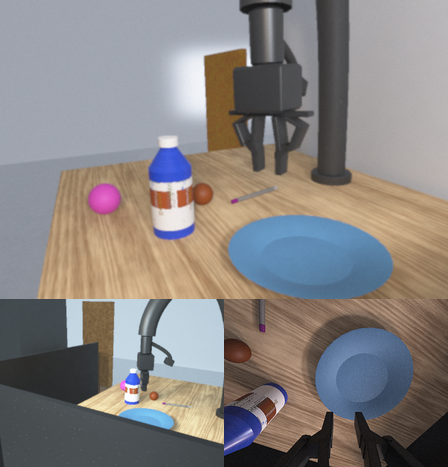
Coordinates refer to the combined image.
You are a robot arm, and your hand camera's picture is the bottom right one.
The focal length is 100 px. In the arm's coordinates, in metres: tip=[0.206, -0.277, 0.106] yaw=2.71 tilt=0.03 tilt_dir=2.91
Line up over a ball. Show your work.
Ball: pixel (236, 351)
Spot straight below the gripper: (339, 383)
Offset right in the picture ≈ -0.177 m
Offset up in the picture ≈ 0.075 m
Picture right, in the arm's axes = (cos(yaw), sin(yaw)) = (cos(2.71), sin(2.71)) = (-0.908, 0.418)
Picture up, in the arm's axes = (-sin(yaw), cos(yaw)) = (-0.418, -0.908)
Move = offset right × picture right + offset up × picture up = -0.177 × (-0.908, 0.418) + 0.075 × (-0.418, -0.908) = (0.129, -0.142) m
Goal = tip + move = (0.206, -0.277) + (0.129, -0.142) = (0.335, -0.419) m
Length of the move = √(0.129² + (-0.142)²) = 0.192 m
Already lined up (within 0.02 m)? 0.192 ≥ 0.02, so no
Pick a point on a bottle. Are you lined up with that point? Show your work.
Bottle: pixel (251, 415)
Spot straight below the gripper: (339, 383)
Offset right in the picture ≈ -0.133 m
Offset up in the picture ≈ -0.012 m
Picture right, in the arm's axes = (cos(yaw), sin(yaw)) = (cos(2.71), sin(2.71)) = (-0.908, 0.418)
Picture up, in the arm's axes = (-sin(yaw), cos(yaw)) = (-0.418, -0.908)
Move = offset right × picture right + offset up × picture up = -0.133 × (-0.908, 0.418) + (-0.012) × (-0.418, -0.908) = (0.126, -0.045) m
Goal = tip + move = (0.206, -0.277) + (0.126, -0.045) = (0.332, -0.322) m
Length of the move = √(0.126² + (-0.045)²) = 0.134 m
Lined up (within 0.02 m)? 0.134 ≥ 0.02, so no
